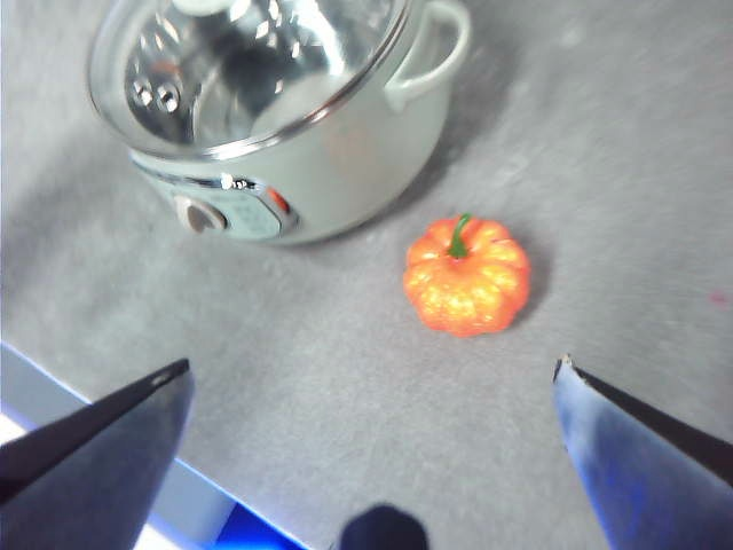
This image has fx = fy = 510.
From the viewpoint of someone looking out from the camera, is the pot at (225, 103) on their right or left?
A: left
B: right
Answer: A
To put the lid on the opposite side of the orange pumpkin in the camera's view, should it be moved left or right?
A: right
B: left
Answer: A
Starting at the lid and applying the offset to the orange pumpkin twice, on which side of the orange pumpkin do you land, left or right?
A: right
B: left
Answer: A
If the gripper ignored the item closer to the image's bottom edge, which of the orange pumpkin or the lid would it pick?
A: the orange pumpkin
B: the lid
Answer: B
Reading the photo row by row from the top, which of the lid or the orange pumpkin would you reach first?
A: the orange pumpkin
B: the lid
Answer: B
